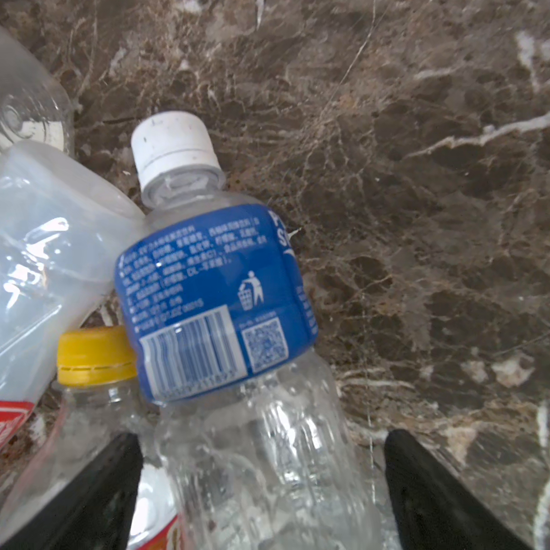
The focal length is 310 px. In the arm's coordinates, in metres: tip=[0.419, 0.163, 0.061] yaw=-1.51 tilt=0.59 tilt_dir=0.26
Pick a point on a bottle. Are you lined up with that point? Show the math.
Bottle: pixel (255, 449)
Spot straight below the gripper: (262, 448)
Gap right in the image ≈ -0.001 m
Gap up in the image ≈ 0.003 m
Image right, in the arm's axes = (cos(yaw), sin(yaw)) = (cos(-1.51), sin(-1.51)) = (0.061, -0.998)
Image up, in the arm's axes = (-sin(yaw), cos(yaw)) = (0.998, 0.061)
Move = gap right × image right + gap up × image up = -0.001 × (0.061, -0.998) + 0.003 × (0.998, 0.061) = (0.003, 0.001) m
Target = tip + move = (0.419, 0.163) + (0.003, 0.001) = (0.422, 0.164) m
Length of the move = √(0.003² + 0.001²) = 0.003 m
Lined up (within 0.02 m)? 0.003 < 0.02, so yes
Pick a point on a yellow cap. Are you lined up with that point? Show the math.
Yellow cap: pixel (96, 354)
Spot straight below the gripper: (262, 448)
Gap right in the image ≈ -0.061 m
Gap up in the image ≈ 0.025 m
Image right, in the arm's axes = (cos(yaw), sin(yaw)) = (cos(-1.51), sin(-1.51)) = (0.061, -0.998)
Image up, in the arm's axes = (-sin(yaw), cos(yaw)) = (0.998, 0.061)
Move = gap right × image right + gap up × image up = -0.061 × (0.061, -0.998) + 0.025 × (0.998, 0.061) = (0.021, 0.062) m
Target = tip + move = (0.419, 0.163) + (0.021, 0.062) = (0.440, 0.225) m
Length of the move = √(0.021² + 0.062²) = 0.065 m
Lined up (within 0.02 m)? 0.065 ≥ 0.02, so no
